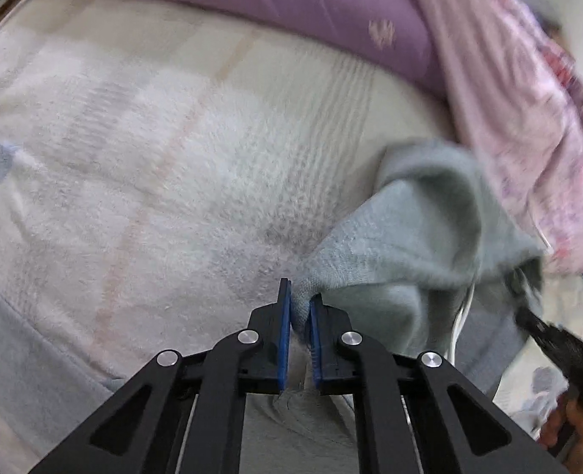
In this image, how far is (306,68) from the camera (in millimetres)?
240

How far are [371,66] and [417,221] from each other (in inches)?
8.74

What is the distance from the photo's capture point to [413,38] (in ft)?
0.720

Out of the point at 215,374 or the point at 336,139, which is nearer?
the point at 215,374

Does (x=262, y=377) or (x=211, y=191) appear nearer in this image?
(x=262, y=377)

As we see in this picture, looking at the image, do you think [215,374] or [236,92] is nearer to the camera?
[215,374]

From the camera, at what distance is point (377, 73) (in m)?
0.264

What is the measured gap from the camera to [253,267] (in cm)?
20.2

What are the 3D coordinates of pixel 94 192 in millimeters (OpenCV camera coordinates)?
(-172, -35, 175)

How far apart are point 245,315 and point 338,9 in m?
0.331

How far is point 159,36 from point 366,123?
266mm

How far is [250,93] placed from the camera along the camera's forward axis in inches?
8.69

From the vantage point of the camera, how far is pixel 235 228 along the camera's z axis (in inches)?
7.98

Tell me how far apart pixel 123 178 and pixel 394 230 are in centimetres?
21.8

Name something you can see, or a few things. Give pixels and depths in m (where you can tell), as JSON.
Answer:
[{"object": "pink floral quilt", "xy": [531, 118]}, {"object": "fuzzy white blanket", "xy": [180, 186], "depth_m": 0.195}, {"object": "grey hoodie", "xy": [417, 237], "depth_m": 0.171}]

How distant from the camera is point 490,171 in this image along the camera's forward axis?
25.7cm

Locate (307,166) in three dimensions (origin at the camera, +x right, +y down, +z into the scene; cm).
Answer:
(1.4, -6.3, 22.4)

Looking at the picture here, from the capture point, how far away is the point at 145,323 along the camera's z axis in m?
0.174
